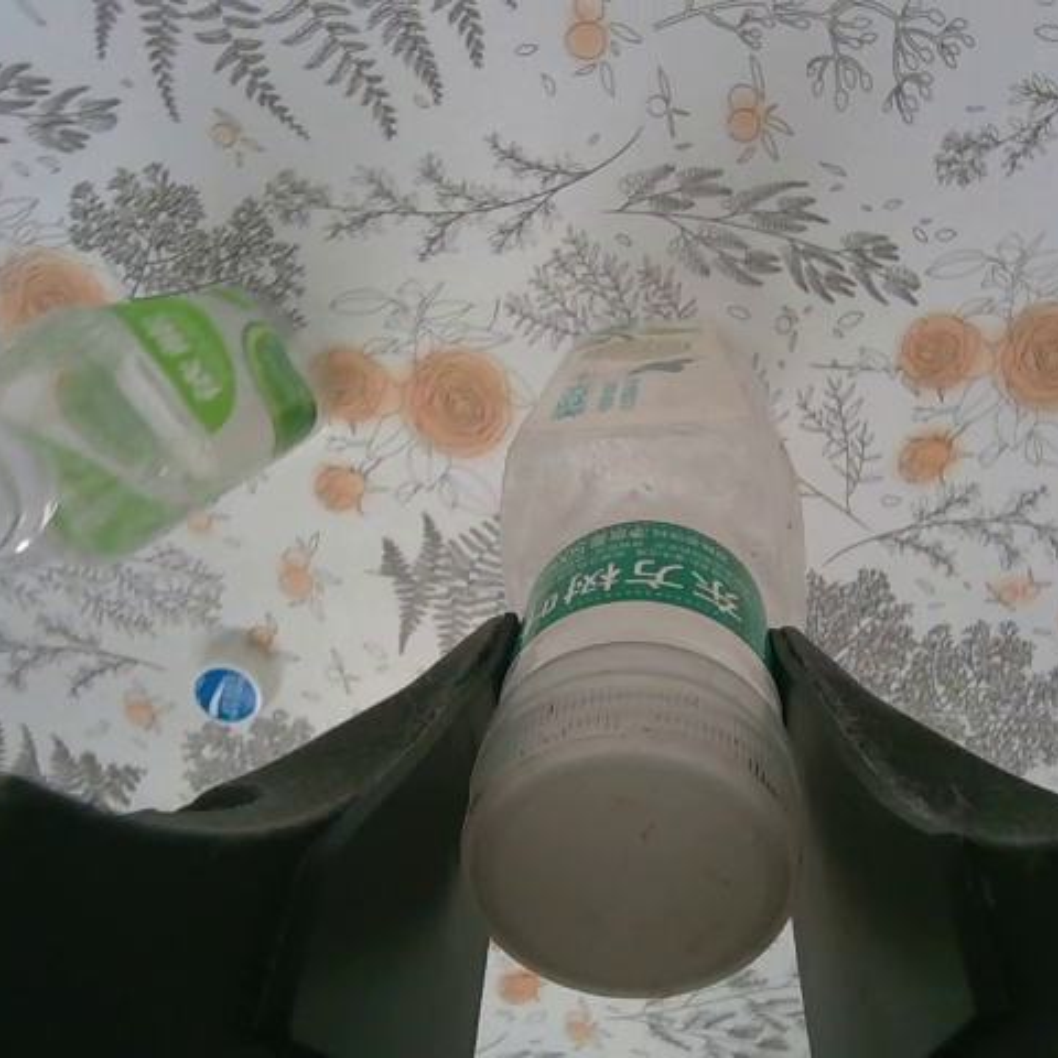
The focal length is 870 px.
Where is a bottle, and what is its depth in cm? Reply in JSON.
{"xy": [95, 424], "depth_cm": 19.9}
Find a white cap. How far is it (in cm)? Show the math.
Position in the image: (633, 827)
Opposite edges: (632, 644), (632, 995)
Span in the image = 995 - 644 = 351 px
True span ≈ 4.3 cm
Distance = focal length × true span / span in the image = 870 × 4.3 / 351 = 10.7 cm
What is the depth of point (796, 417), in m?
0.319
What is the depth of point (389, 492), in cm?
32.9
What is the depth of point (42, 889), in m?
0.037
